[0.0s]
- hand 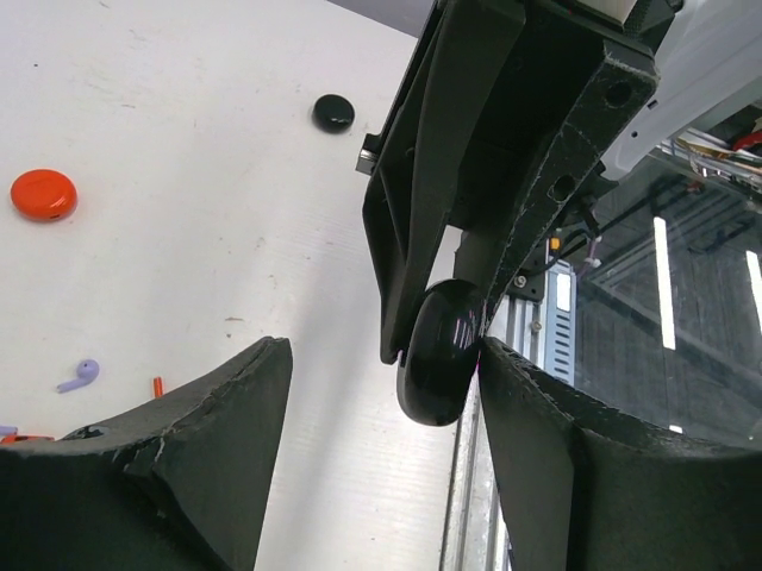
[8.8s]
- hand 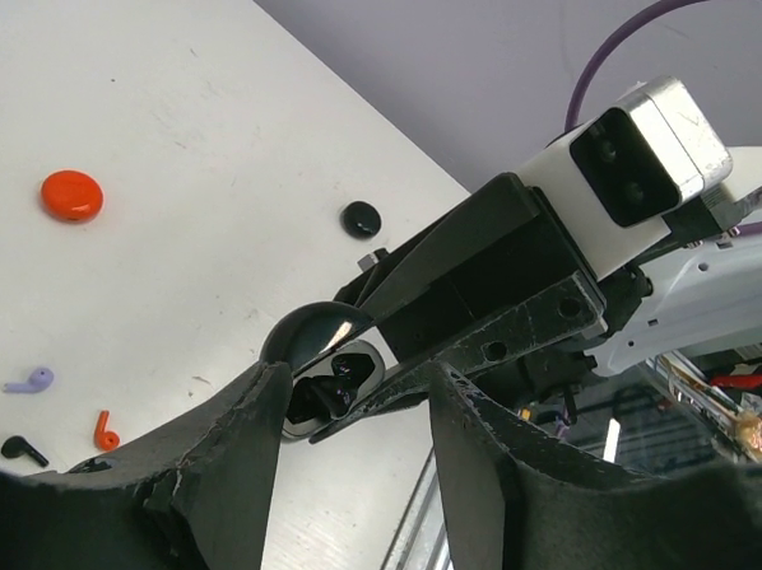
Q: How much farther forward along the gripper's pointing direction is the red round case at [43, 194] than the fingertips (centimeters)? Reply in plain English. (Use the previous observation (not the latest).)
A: 24.2 centimetres in the pointing direction.
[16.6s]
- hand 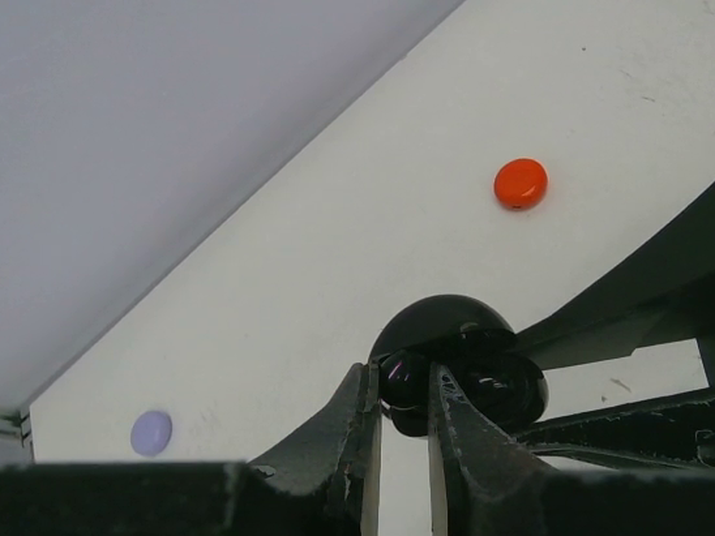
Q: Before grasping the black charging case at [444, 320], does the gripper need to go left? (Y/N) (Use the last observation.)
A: N
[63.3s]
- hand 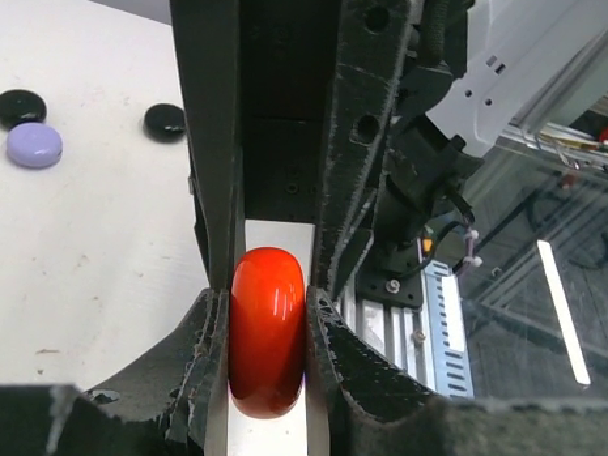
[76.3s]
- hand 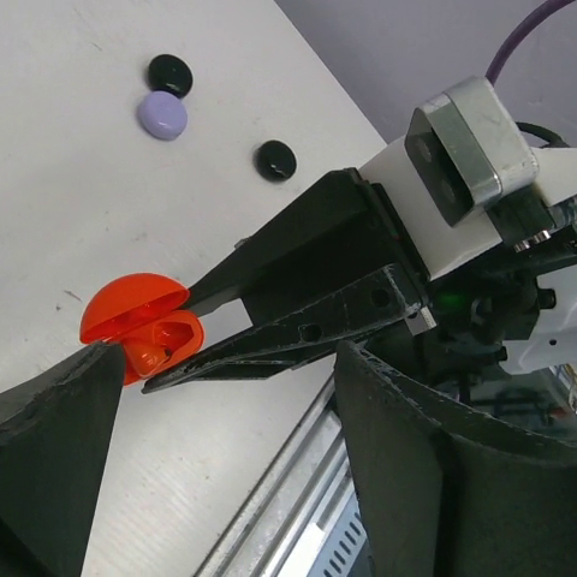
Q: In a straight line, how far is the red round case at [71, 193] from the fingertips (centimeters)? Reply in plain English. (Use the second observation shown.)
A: Around 40.3 centimetres to the red round case at [71, 193].
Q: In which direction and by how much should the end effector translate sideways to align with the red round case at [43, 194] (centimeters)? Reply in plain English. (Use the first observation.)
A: Maybe 30.3 centimetres left.
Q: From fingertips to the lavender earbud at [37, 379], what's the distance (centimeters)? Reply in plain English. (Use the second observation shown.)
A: I estimate 33.6 centimetres.
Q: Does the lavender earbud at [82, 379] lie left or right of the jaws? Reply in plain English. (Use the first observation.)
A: Looks like left.
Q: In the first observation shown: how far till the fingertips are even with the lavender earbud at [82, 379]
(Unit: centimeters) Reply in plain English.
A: Around 9.9 centimetres to go.
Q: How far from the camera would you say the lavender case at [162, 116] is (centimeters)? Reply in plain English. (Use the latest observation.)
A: That's 46.6 centimetres.
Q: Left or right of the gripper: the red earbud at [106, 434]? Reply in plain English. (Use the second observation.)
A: Pretty sure it's left.
